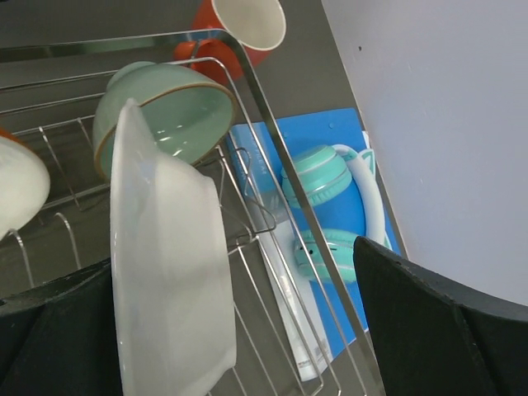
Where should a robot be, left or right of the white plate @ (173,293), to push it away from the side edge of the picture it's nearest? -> left
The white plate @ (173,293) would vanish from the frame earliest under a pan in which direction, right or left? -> right
